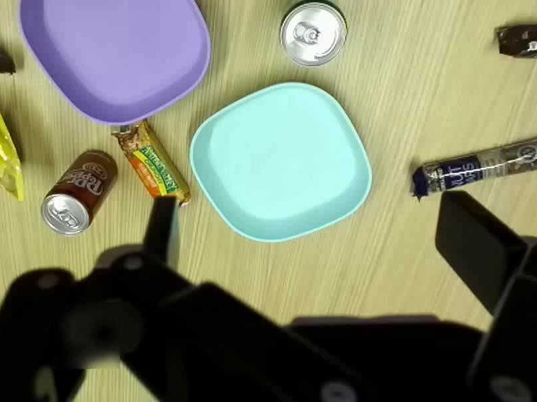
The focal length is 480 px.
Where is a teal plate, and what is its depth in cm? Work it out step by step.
Pixel: (281, 162)
Edge pixels: (210, 201), (353, 126)
Apparent size = √((353 − 210)² + (201 − 126)²) = 161 px
Real size ≈ 18.7 cm
Depth = focal length × real size / apparent size = 480 × 18.7 / 161 = 55.8 cm
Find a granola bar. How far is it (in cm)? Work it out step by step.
Pixel: (153, 162)
Edge pixels: (137, 174), (168, 155)
Apparent size = √((168 − 137)² + (174 − 155)²) = 36 px
Real size ≈ 4.3 cm
Depth = focal length × real size / apparent size = 480 × 4.3 / 36 = 57.3 cm
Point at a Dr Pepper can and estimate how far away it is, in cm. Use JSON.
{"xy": [79, 194], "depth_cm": 52.4}
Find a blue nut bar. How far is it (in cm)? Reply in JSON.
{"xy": [488, 164], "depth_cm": 52.3}
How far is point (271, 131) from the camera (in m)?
0.556
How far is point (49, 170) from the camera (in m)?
0.622
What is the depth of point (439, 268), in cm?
61.5
